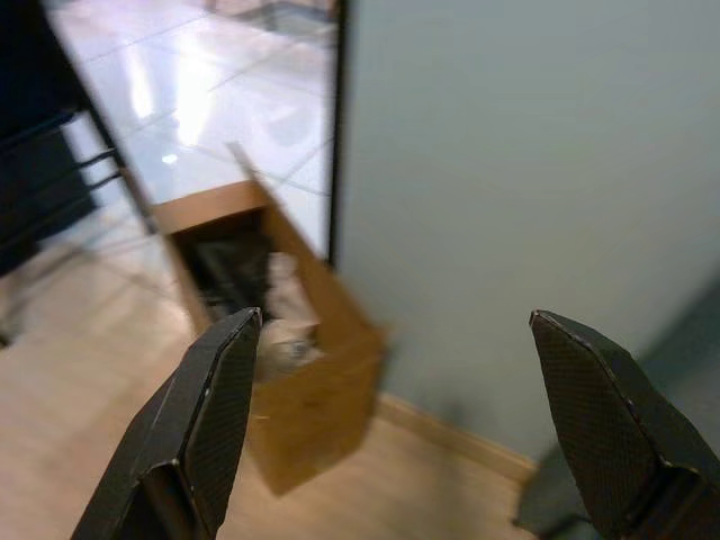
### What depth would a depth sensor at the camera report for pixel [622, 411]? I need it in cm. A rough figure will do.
8 centimetres

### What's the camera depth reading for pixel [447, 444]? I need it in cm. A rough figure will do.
79 centimetres

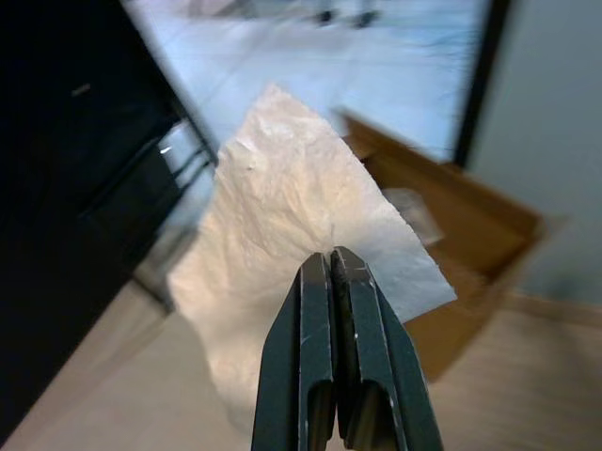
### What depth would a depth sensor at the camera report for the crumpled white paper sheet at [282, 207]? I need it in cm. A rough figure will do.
12 centimetres

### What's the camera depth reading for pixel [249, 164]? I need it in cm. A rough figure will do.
14 centimetres

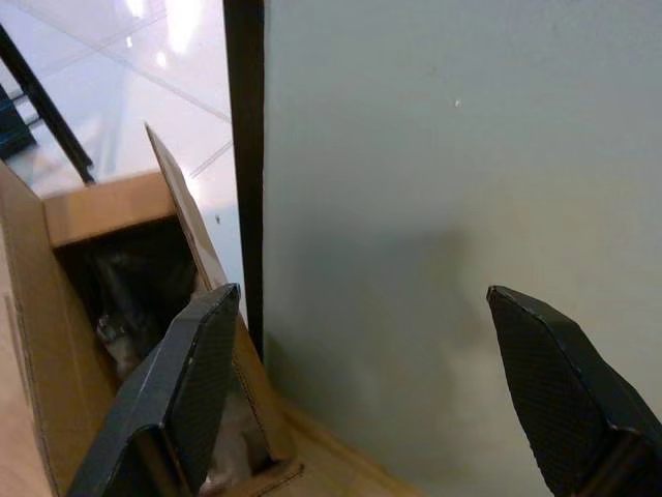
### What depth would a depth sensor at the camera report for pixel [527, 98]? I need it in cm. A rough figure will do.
15 centimetres

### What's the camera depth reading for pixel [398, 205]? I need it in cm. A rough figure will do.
22 centimetres

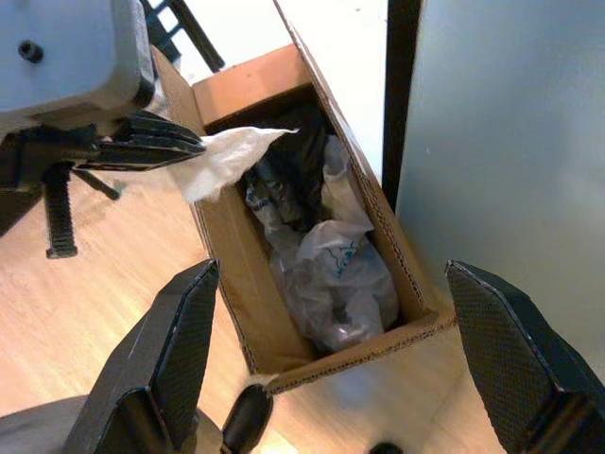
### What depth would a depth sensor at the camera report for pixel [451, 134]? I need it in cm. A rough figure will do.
30 centimetres

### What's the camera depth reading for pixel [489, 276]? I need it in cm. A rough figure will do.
10 centimetres

